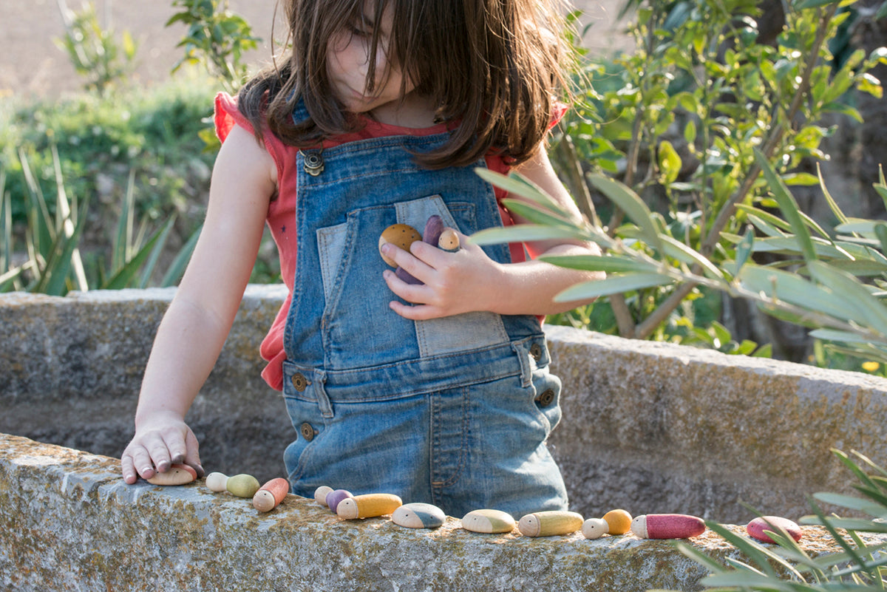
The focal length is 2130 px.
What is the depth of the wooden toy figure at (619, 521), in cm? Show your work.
Edges: (603, 518), (632, 518)
Real size ≈ 2.3 cm
Apparent size = 632 − 603 = 29 px
Depth = focal length × real size ÷ apparent size = 2130 × 2.3 ÷ 29 = 168.9 cm
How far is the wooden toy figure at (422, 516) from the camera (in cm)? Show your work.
Edges: (391, 516), (446, 516)
Real size ≈ 4.3 cm
Apparent size = 446 − 391 = 55 px
Depth = focal length × real size ÷ apparent size = 2130 × 4.3 ÷ 55 = 166.5 cm
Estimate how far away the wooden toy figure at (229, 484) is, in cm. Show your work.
Edges: (205, 478), (259, 488)
Real size ≈ 4.4 cm
Apparent size = √((259 − 205)² + (488 − 478)²) = 55 px
Depth = focal length × real size ÷ apparent size = 2130 × 4.4 ÷ 55 = 170.4 cm
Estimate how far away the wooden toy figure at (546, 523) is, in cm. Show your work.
Edges: (518, 526), (583, 519)
Real size ≈ 5.2 cm
Apparent size = √((583 − 518)² + (526 − 519)²) = 65 px
Depth = focal length × real size ÷ apparent size = 2130 × 5.2 ÷ 65 = 170.4 cm
